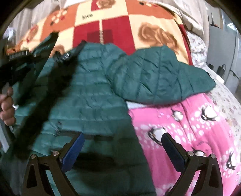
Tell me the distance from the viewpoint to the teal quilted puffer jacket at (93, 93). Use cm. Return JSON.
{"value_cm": 25.9}

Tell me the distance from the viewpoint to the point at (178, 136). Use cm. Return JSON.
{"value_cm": 18.3}

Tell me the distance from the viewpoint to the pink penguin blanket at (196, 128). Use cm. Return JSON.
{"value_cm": 17.6}

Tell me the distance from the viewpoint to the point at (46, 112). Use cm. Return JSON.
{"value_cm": 18.5}

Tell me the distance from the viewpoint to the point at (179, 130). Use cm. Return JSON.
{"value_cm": 19.9}

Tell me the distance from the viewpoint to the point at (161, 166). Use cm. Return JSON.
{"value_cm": 13.3}

